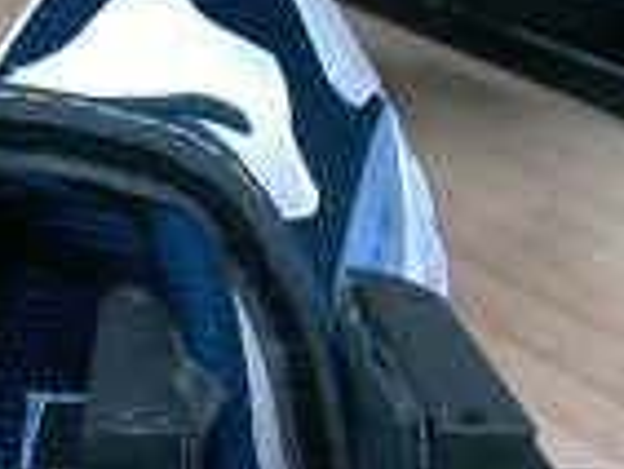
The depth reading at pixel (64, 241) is 12.8 cm.
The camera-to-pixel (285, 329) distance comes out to 9.5 cm.
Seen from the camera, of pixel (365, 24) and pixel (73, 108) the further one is pixel (365, 24).
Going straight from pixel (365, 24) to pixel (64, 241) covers 15.4 cm.
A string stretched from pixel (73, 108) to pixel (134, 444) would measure 3.4 cm.
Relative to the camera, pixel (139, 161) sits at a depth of 9.2 cm.
